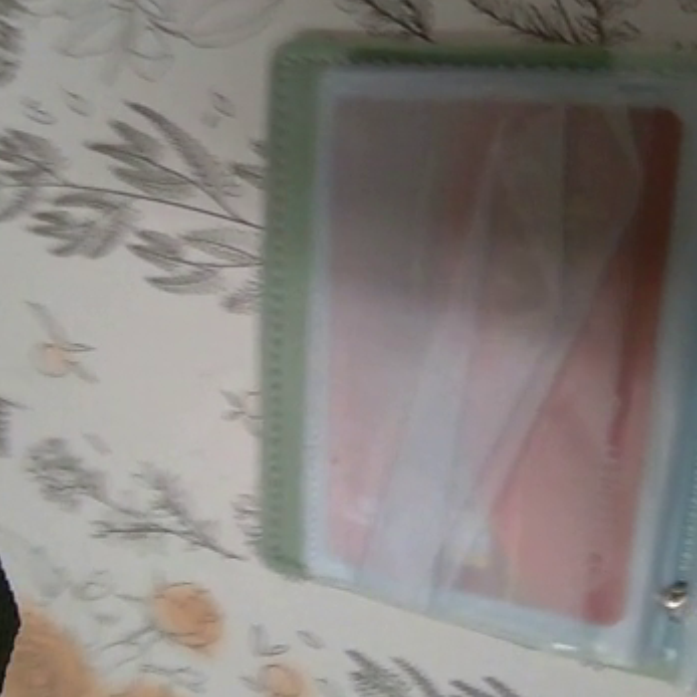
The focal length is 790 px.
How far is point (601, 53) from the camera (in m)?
0.120
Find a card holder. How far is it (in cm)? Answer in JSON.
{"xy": [555, 264], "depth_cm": 12.3}
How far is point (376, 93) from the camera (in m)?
0.133
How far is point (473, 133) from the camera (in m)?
0.127
